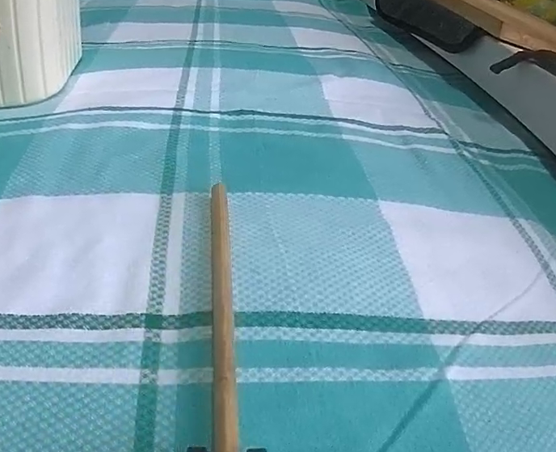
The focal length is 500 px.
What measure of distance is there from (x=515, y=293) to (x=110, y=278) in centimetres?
16.5

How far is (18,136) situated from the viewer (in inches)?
10.05

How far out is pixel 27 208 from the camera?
0.200 meters

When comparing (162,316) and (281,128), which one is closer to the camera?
(162,316)

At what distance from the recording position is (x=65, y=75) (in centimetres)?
32.0

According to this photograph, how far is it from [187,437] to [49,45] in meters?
0.273

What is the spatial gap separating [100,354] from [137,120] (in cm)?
17.2

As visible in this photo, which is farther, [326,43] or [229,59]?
[326,43]

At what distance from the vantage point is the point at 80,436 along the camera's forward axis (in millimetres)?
118

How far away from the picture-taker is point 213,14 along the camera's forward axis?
1.757 feet

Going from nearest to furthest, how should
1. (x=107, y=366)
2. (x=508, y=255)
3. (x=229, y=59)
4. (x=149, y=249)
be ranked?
(x=107, y=366), (x=149, y=249), (x=508, y=255), (x=229, y=59)

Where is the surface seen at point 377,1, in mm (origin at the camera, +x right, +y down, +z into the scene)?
(138, -307, 615)

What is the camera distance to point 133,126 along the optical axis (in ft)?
0.894

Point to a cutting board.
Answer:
[515, 14]

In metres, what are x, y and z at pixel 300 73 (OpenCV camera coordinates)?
(0.019, -0.119, 0.377)

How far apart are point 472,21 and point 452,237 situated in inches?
11.57

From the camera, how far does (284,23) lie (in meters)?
0.526

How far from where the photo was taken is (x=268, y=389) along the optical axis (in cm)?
14.1
